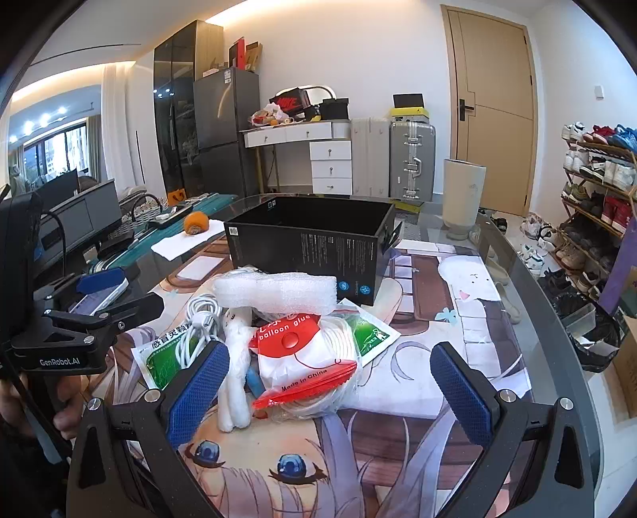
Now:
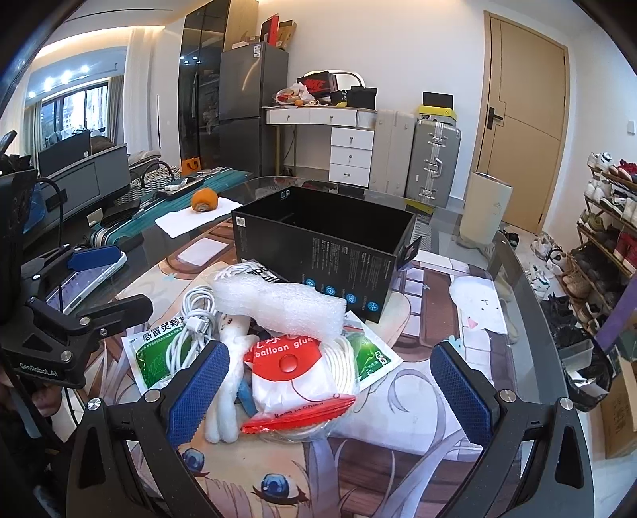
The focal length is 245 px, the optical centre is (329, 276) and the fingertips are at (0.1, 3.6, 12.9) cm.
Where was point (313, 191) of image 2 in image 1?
[297, 198]
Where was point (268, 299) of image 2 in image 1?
[265, 284]
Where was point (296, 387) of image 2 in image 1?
[299, 359]
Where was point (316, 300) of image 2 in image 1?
[308, 278]
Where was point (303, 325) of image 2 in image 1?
[299, 303]
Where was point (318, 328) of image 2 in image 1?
[313, 303]
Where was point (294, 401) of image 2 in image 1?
[299, 371]
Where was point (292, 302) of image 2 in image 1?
[286, 283]
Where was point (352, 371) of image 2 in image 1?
[352, 346]
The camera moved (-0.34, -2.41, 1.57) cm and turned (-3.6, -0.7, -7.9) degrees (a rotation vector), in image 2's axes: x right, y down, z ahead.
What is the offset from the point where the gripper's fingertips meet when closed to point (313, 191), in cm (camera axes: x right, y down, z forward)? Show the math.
In image 1: (297, 198)
Lens distortion: small
Corrected for the turn = (297, 198) rotated by (3.6, 0.7, 7.9) degrees = (312, 177)
Disparity in y = 177 - 191 = -14 px
Pixels from centre = 177 - 276 = -99 px
Depth = (focal length · move down - pixels from centre · move ahead) / disparity = (245 · (-2.41) - (-99) · 1.57) / (-14) = (-590.45 - (-155.43)) / (-14) = -435.02 / (-14) = 31.1 cm
Right of the camera ≈ -2.2 cm
Down from the camera ≈ -11.2 cm
Offset = (right, down, depth) - fingertips = (-2.2, -11.2, 31.1) - (0.1, 3.6, 12.9) = (-2.3, -14.8, 18.2) cm
Between the fingers? no
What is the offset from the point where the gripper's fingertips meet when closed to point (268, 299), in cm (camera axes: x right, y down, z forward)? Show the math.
In image 1: (265, 284)
Lens distortion: small
Corrected for the turn = (265, 284) rotated by (3.6, 0.7, 7.9) degrees = (269, 260)
Disparity in y = 260 - 299 = -39 px
Pixels from centre = 260 - 276 = -16 px
Depth = (focal length · move down - pixels from centre · move ahead) / disparity = (245 · (-2.41) - (-16) · 1.57) / (-39) = (-590.45 - (-25.12)) / (-39) = -565.33 / (-39) = 14.5 cm
Right of the camera = (x - centre x) · depth / focal length = (268 - 329) · 14.5 / 245 = -3.6 cm
Down from the camera = (y - centre y) · depth / focal length = (299 - 276) · 14.5 / 245 = 1.4 cm
Offset = (right, down, depth) - fingertips = (-3.6, 1.4, 14.5) - (0.1, 3.6, 12.9) = (-3.7, -2.2, 1.6) cm
Between the fingers? no
